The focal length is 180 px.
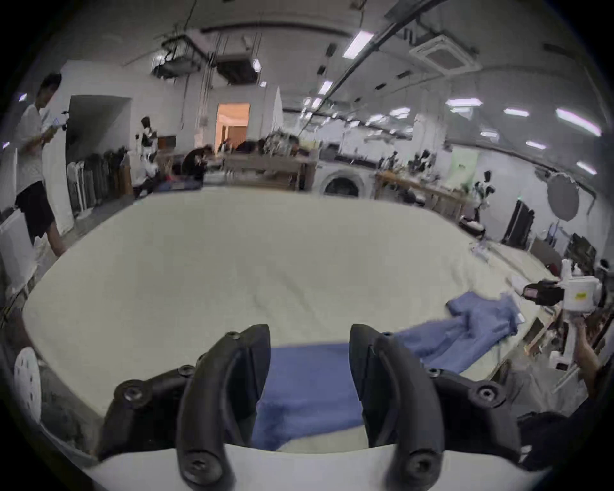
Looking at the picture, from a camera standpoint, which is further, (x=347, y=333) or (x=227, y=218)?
(x=227, y=218)

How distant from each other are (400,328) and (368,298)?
0.109 meters

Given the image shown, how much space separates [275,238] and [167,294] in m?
0.380

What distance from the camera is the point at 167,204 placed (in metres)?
0.750

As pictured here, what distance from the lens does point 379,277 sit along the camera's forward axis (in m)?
0.501

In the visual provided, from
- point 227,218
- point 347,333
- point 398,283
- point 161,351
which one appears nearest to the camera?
point 161,351

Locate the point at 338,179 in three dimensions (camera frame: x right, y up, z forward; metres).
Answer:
(0.292, 0.625, 1.607)

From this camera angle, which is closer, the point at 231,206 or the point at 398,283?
the point at 398,283

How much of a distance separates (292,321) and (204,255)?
0.308 meters

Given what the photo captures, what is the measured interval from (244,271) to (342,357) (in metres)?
0.294

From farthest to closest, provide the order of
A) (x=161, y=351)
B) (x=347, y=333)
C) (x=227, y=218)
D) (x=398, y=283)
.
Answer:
(x=227, y=218) > (x=398, y=283) > (x=347, y=333) > (x=161, y=351)

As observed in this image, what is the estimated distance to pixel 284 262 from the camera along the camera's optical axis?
1.624 feet

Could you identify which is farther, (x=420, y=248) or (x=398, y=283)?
(x=420, y=248)

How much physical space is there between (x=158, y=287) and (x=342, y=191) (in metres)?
1.646

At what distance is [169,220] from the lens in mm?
593

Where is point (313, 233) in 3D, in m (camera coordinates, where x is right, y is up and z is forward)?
(0.022, 0.048, 0.691)

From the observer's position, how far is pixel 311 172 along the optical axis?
1543mm

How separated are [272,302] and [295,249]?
0.780 feet

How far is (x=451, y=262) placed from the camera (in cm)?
66.2

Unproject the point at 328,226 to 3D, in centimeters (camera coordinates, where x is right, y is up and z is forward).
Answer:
(9.2, 8.5, 77.6)

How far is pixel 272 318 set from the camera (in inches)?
12.75

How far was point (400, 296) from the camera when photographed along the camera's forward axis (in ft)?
1.420

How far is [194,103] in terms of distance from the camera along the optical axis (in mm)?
3762
